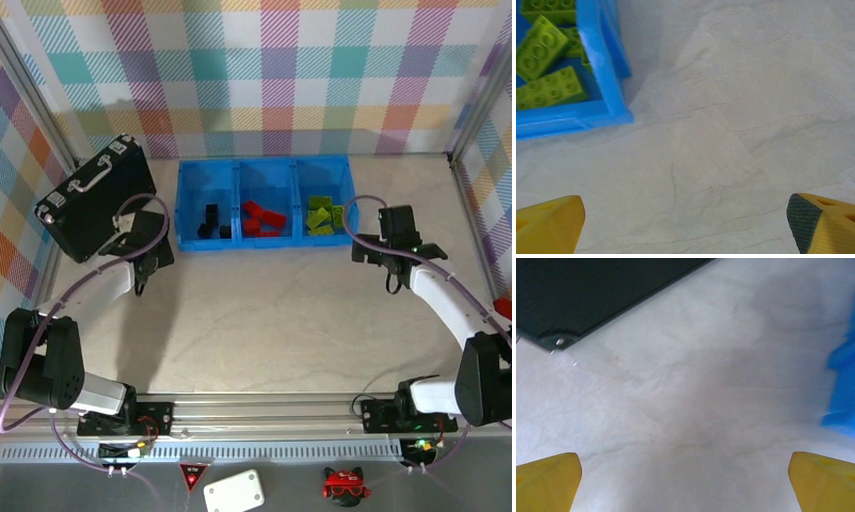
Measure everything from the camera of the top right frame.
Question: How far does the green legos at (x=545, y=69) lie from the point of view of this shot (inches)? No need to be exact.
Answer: 8 inches

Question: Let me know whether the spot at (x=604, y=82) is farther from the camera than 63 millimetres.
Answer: yes

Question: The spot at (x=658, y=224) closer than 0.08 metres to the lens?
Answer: no

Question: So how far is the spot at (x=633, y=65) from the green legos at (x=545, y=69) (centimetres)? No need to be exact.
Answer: 9 centimetres

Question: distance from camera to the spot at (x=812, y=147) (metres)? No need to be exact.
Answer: 0.22 metres

